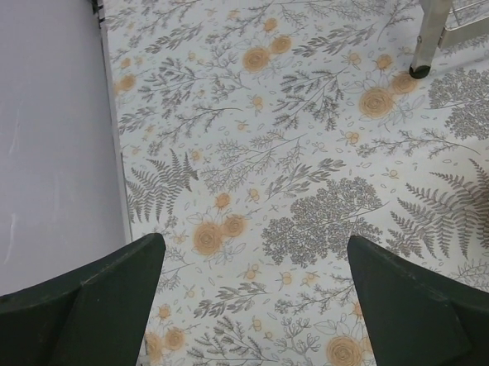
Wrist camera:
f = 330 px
relative to the floral table cover at pixel (280, 134), is the dish rack at pixel (484, 20) left or right in the picture? right
Relative to the photo, should the floral table cover at pixel (280, 134) be pushed down or up so it arrives at the dish rack at pixel (484, 20)? up
Does a 20 cm forward stroke of the gripper carry the fingertips past the floral table cover at pixel (280, 134)? Write 1 for yes and 0 for no. 0
